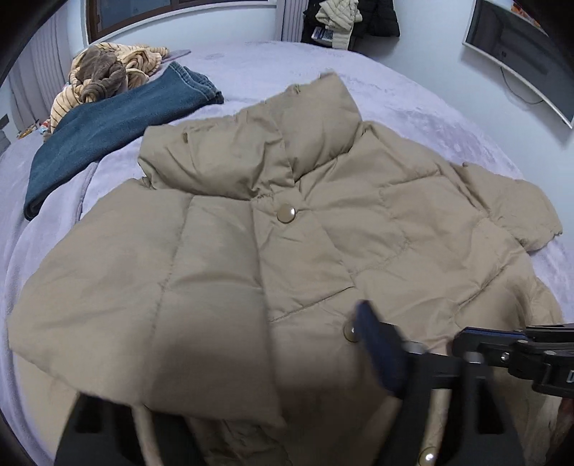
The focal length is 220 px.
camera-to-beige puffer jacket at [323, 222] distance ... 6.5 inches
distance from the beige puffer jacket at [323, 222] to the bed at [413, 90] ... 24.4 inches
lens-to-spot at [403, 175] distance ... 7.2 inches
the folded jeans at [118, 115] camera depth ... 10.5 inches
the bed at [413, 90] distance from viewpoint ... 17.8 inches
